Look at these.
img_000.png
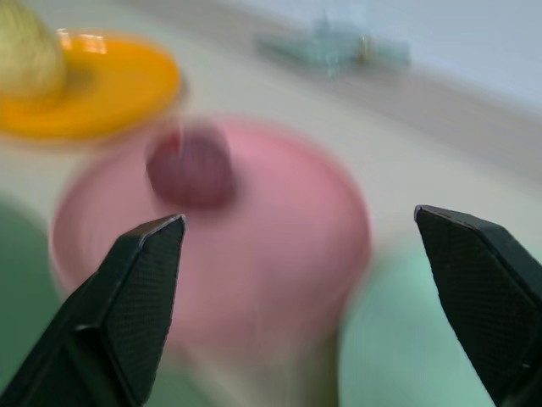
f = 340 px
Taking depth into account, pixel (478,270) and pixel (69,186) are 24.3 cm apart.
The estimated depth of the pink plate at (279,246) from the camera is 20.6 cm.
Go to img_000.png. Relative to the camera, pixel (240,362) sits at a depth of 16.2 cm.
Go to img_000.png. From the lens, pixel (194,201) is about 22.6 cm away.
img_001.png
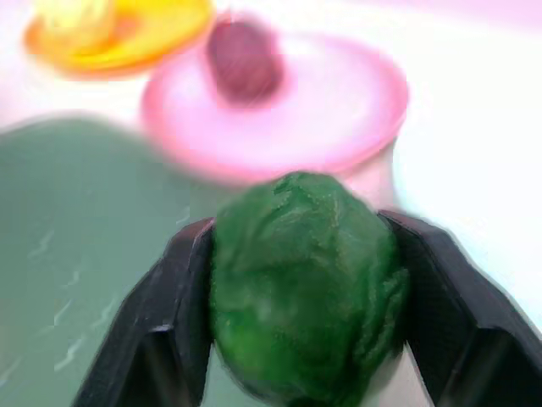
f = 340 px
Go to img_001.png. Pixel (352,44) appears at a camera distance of 28.8 cm.
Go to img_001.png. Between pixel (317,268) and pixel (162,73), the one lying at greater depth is pixel (162,73).
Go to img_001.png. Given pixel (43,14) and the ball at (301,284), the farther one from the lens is pixel (43,14).
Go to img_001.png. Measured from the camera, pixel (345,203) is 7.6 cm away.
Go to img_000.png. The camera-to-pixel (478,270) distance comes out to 7.2 cm.
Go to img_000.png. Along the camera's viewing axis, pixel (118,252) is 7.1 cm out.
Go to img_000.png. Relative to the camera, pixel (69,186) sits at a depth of 23.0 cm.
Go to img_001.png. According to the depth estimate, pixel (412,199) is 18.1 cm from the camera.
